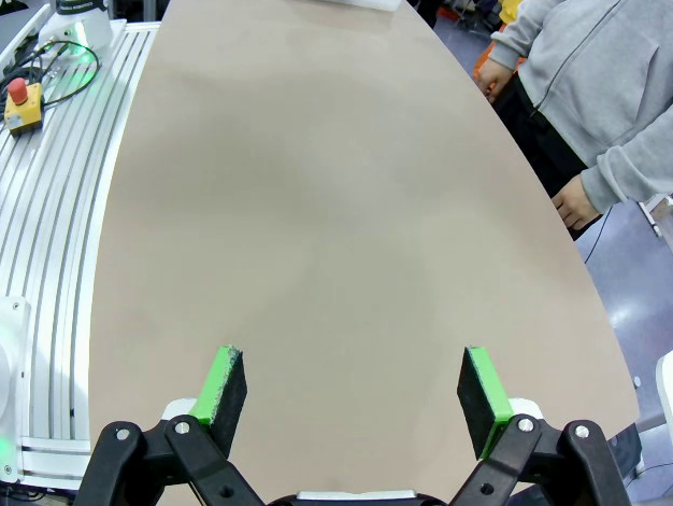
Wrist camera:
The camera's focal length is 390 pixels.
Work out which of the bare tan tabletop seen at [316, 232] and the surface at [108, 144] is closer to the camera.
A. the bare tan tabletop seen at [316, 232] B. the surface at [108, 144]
A
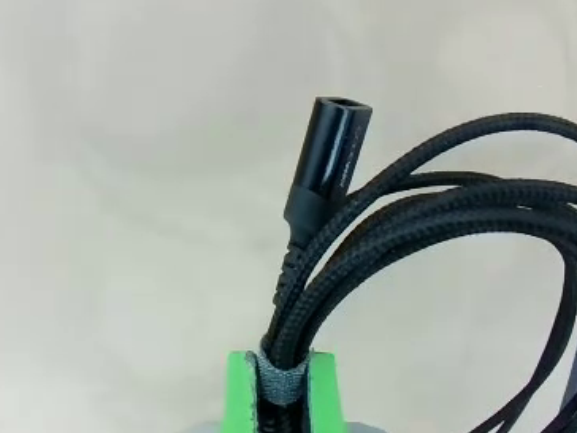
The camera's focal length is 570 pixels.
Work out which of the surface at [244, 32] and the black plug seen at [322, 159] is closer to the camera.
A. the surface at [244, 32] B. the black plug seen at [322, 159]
B
